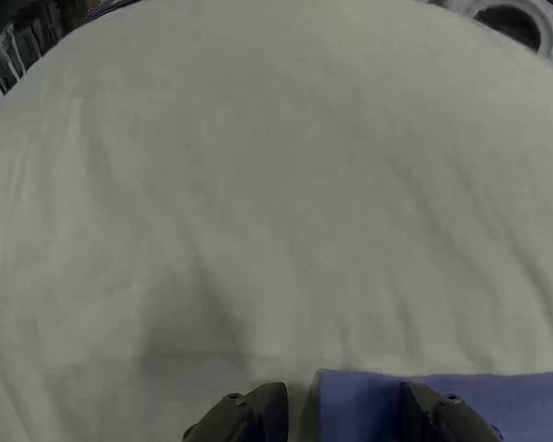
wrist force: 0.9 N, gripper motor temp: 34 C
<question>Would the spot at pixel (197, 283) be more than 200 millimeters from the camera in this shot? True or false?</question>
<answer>False</answer>
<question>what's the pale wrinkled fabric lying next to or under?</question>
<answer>The pale fabric is next to a blue cloth-like piece, which sits along its lower right edge.</answer>
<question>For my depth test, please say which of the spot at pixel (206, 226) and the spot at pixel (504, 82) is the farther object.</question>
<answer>The spot at pixel (504, 82)</answer>
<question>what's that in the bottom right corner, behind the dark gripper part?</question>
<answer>It's a flat blue piece that looks like folded cloth.</answer>
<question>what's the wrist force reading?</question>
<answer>0.9 N</answer>
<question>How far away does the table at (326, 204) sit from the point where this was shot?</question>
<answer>132 millimeters</answer>
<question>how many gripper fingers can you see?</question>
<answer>two</answer>
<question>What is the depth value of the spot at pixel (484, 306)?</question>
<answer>99 millimeters</answer>
